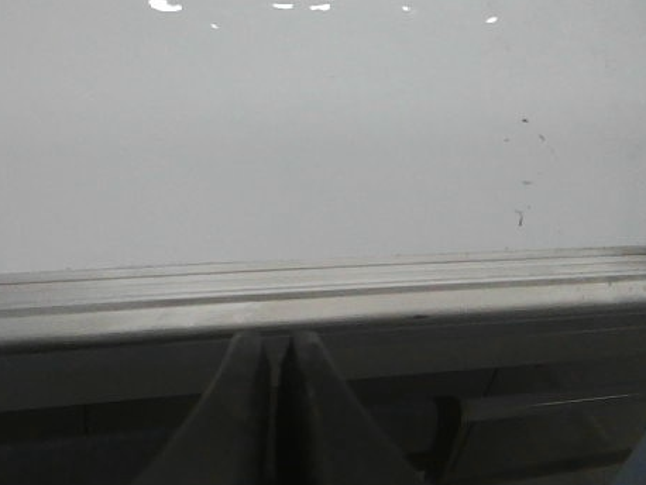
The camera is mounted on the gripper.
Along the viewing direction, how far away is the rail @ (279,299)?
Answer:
199 mm
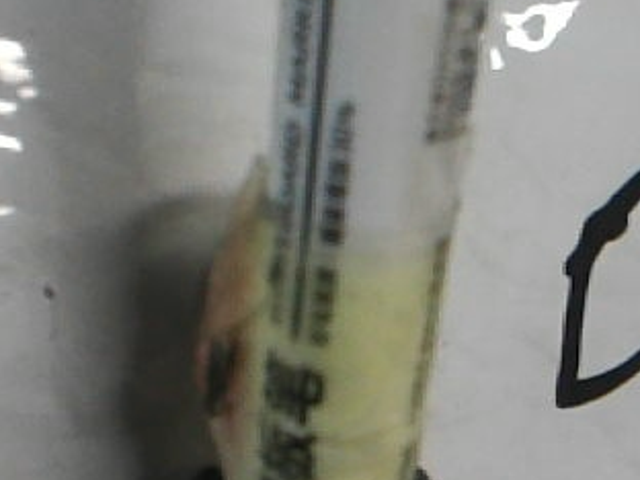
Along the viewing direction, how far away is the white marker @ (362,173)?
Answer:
71 mm
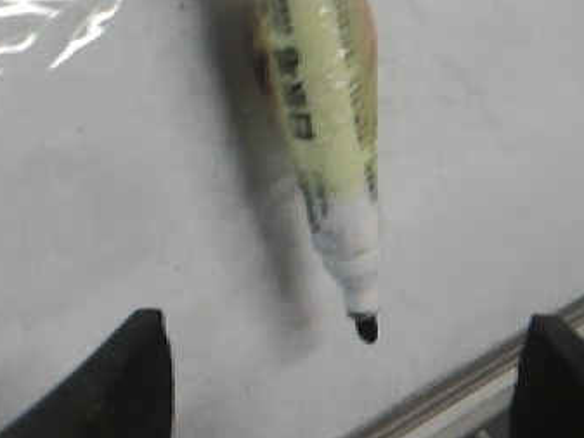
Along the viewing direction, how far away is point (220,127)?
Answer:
179 mm
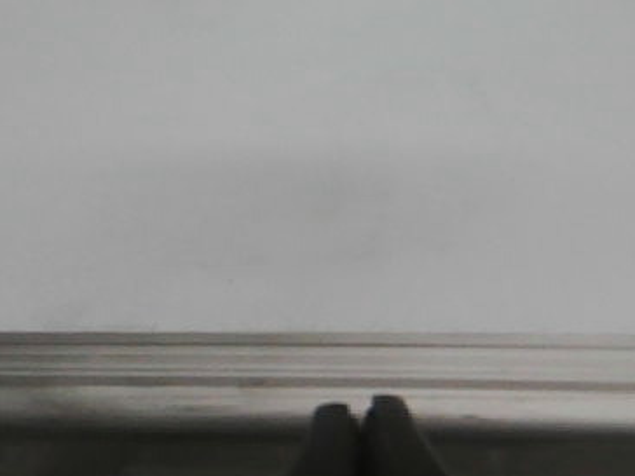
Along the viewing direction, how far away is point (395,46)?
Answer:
186 mm
